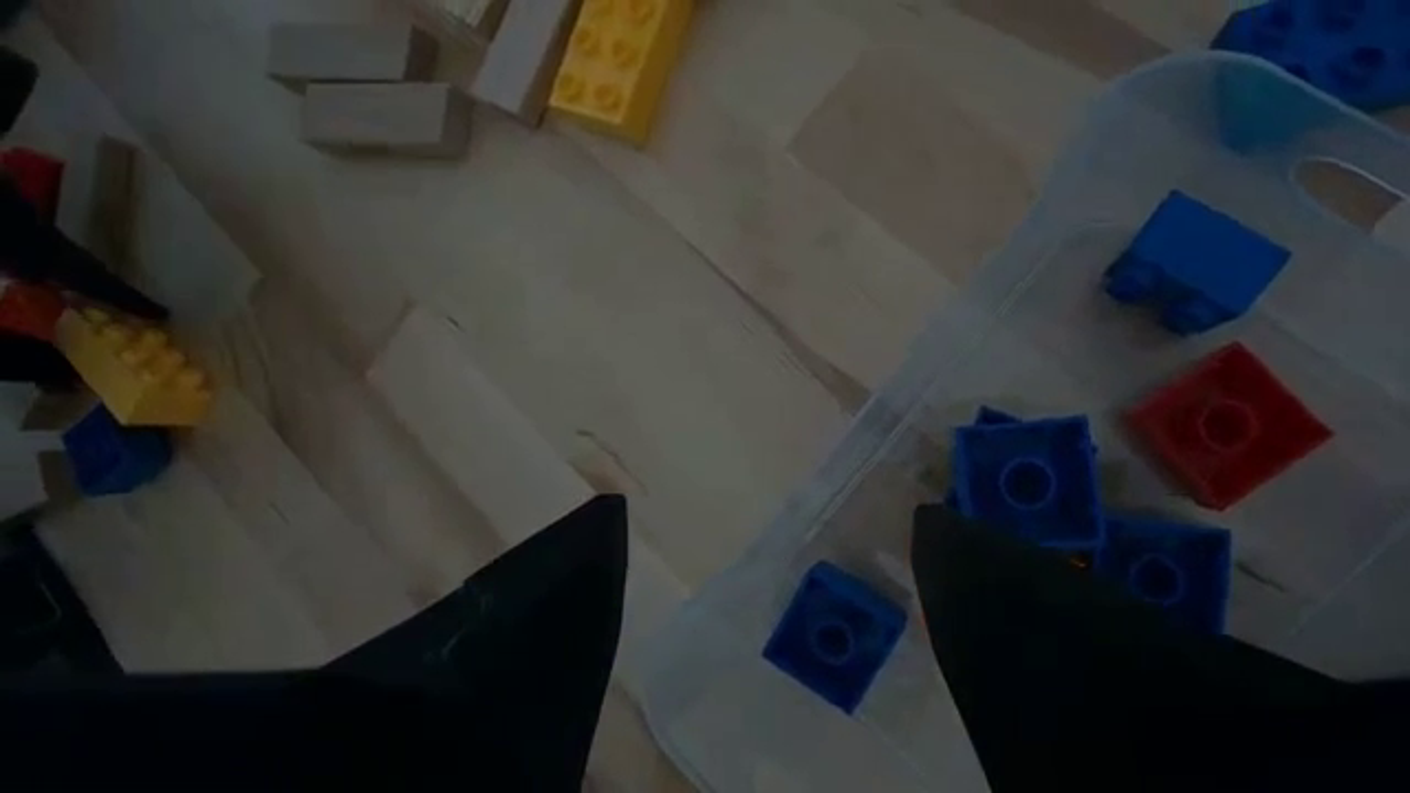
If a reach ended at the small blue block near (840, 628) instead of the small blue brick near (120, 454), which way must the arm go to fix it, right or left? left
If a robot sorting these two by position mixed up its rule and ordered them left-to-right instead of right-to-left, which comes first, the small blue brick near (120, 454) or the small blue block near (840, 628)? the small blue brick
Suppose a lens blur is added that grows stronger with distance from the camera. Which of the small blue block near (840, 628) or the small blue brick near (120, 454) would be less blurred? the small blue block
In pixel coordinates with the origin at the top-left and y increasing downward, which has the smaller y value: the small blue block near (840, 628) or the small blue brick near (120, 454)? the small blue brick
